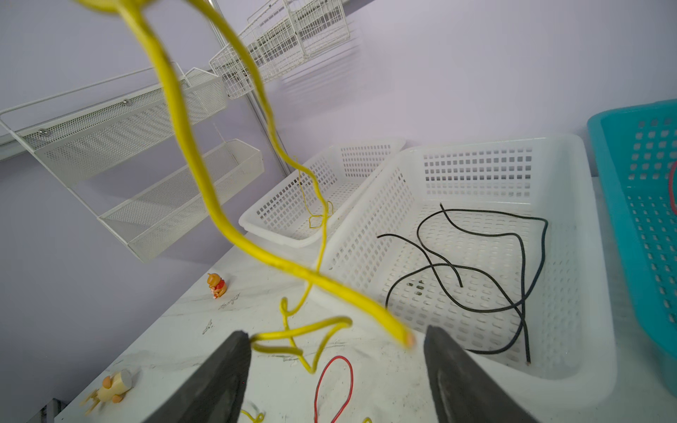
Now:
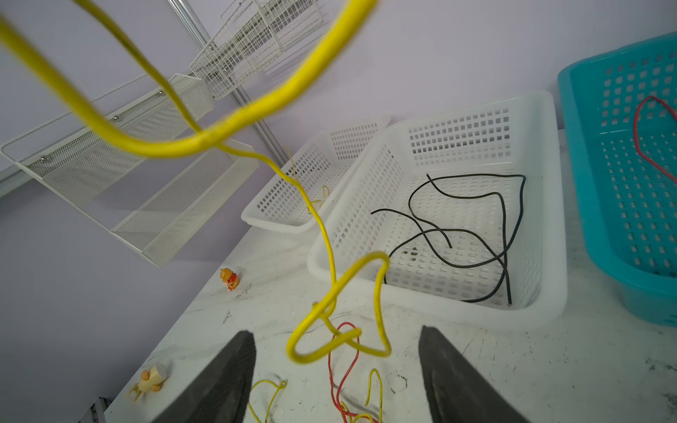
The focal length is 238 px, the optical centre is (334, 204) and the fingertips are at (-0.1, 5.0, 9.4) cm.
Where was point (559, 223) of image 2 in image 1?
[600, 281]
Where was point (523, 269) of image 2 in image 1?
[546, 324]
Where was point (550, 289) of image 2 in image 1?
[593, 363]
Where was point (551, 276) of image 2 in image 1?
[595, 344]
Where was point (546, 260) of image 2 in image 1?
[588, 323]
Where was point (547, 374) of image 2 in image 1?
out of view
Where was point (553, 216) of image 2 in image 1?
[593, 272]
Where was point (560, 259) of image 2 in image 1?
[605, 326]
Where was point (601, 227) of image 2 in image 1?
[654, 293]
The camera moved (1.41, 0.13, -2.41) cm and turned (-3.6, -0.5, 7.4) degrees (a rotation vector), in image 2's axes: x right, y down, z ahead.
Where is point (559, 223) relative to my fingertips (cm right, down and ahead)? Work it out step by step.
Same point in image 1: (600, 281)
Lens distortion: small
Without the rotation = (600, 281) rotated by (3.6, 0.5, -7.4) degrees = (608, 231)
Parallax in x = 608 − 559 = 49 px
Pixels from centre = 608 − 334 = 274 px
Depth = (focal length × move right − pixels from centre × move ahead) / parallax = (238 × 1.41 − 274 × (-2.41)) / 49 = (335.58 − (-660.34)) / 49 = 995.92 / 49 = 20.3 cm
Right of the camera = (x − centre x) × depth / focal length = (559 − 334) × 20.3 / 238 = 19.2 cm
Down from the camera = (y − centre y) × depth / focal length = (223 − 204) × 20.3 / 238 = 1.6 cm
Offset = (right, down, depth) − fingertips = (19.2, 1.6, 20.3) − (-0.1, 5.0, 9.4) = (19.3, -3.4, 10.9) cm
Between the fingers? no
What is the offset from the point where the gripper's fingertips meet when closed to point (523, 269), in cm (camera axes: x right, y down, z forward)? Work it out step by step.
Same point in image 1: (546, 324)
Lens distortion: small
Without the rotation = (546, 324) rotated by (3.6, 0.5, -7.4) degrees = (557, 279)
Parallax in x = 557 − 523 = 34 px
Pixels from centre = 557 − 334 = 223 px
Depth = (focal length × move right − pixels from centre × move ahead) / parallax = (238 × 1.41 − 223 × (-2.41)) / 34 = (335.58 − (-537.43)) / 34 = 873.01 / 34 = 25.7 cm
Right of the camera ≈ 20.4 cm
Down from the camera ≈ 6.6 cm
Offset = (right, down, depth) − fingertips = (20.4, 6.6, 25.7) − (-0.1, 5.0, 9.4) = (20.5, 1.6, 16.3) cm
Between the fingers? no
